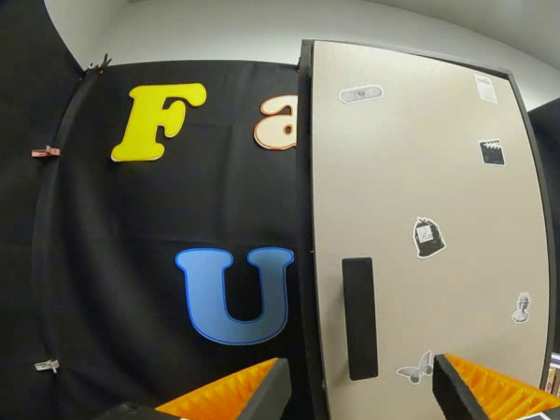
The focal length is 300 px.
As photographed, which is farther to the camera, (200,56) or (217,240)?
(200,56)

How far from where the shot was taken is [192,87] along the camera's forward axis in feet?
3.104

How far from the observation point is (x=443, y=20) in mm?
1397

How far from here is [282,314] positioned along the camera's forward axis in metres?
0.772

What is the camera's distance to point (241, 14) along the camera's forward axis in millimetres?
1139

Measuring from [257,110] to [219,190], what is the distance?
1.097ft

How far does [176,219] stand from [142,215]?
0.111 meters

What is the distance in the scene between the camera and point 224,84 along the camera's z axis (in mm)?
963

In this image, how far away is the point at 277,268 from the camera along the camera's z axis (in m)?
0.801

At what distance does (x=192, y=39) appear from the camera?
1.045 metres

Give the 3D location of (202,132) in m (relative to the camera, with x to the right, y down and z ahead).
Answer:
(-0.257, -0.275, 0.902)

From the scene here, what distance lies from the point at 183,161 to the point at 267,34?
0.762 metres

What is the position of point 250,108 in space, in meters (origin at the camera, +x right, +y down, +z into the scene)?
(-0.112, -0.378, 0.946)

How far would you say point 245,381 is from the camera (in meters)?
0.122

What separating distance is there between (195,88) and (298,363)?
3.421ft

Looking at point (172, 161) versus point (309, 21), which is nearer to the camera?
point (172, 161)

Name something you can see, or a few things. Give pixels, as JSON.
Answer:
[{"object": "black vertical handle", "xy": [360, 319]}]

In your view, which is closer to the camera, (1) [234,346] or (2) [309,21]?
(1) [234,346]
